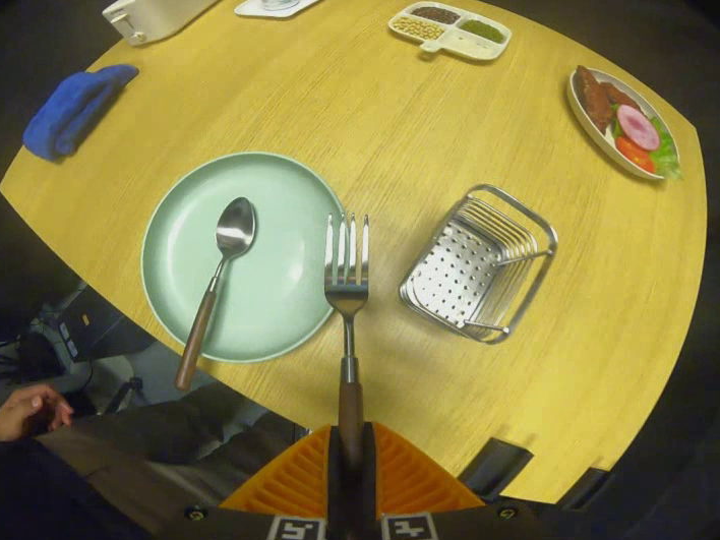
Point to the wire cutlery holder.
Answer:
(477, 261)

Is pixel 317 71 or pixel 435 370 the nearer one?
pixel 435 370

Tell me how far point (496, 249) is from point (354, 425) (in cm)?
23.0

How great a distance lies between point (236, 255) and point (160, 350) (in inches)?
38.90

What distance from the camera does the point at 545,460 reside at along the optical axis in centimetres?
25.7

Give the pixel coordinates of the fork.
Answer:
(347, 305)

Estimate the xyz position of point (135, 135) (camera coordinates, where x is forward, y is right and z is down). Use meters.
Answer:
(0.340, -0.297, -0.217)

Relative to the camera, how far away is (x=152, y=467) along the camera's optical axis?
262 millimetres

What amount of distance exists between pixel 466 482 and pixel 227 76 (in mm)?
615

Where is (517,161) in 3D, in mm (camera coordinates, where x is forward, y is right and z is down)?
(308, 165, -135)

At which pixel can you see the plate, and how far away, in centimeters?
(285, 305), 29.0 centimeters

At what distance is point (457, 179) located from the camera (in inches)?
12.13

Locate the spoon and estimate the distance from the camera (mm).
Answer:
(218,281), 280 mm

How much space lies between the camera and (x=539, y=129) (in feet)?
1.030

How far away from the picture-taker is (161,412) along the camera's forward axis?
452 millimetres

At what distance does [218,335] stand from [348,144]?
25.0 cm

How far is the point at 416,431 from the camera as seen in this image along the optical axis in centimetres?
27.3

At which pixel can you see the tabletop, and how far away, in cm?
(408,121), 32.3 cm

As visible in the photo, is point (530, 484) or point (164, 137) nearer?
point (530, 484)

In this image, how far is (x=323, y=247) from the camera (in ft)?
0.968

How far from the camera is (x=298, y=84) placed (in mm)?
340
